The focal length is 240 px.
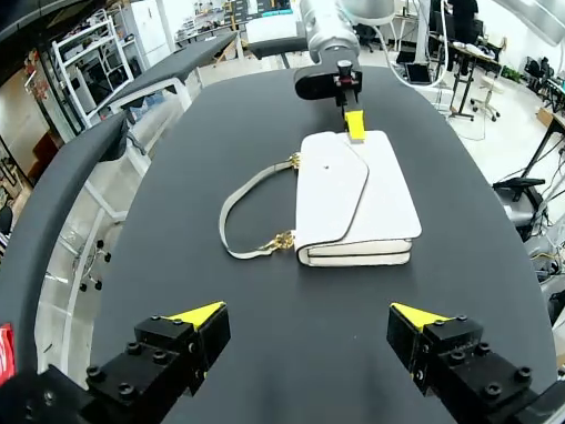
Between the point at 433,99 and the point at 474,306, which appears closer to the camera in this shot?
the point at 474,306

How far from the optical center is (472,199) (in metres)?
0.30

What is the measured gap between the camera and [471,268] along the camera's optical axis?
9.06 inches

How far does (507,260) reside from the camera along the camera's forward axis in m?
0.22

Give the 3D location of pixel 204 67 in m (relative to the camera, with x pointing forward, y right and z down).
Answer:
(3.978, -1.659, -2.967)

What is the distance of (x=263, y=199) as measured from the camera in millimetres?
358

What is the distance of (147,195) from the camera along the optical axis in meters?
0.42

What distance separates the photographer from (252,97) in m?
0.61

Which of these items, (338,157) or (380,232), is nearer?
(380,232)

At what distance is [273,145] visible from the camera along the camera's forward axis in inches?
17.35

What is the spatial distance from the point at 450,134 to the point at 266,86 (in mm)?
532

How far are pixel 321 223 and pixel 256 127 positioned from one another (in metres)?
0.34

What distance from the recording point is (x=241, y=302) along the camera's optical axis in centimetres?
26.3

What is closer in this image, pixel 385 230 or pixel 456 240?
pixel 385 230

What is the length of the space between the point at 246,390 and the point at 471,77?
2.46m

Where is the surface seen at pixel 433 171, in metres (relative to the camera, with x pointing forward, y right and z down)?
(0.343, 0.259, -0.075)

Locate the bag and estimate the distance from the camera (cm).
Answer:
[352, 200], 25.1 cm

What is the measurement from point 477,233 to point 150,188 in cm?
59.4
